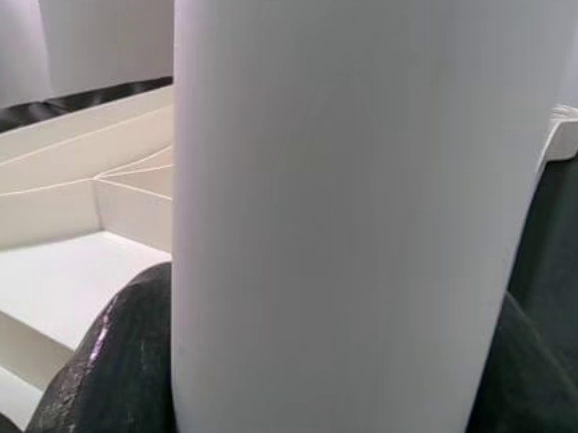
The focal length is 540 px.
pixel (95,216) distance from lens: 32.0 cm
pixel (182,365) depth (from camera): 5.8 cm
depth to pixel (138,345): 6.1 cm
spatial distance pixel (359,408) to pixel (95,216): 29.4 cm
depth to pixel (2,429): 15.5 cm
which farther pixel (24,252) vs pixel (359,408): pixel (24,252)
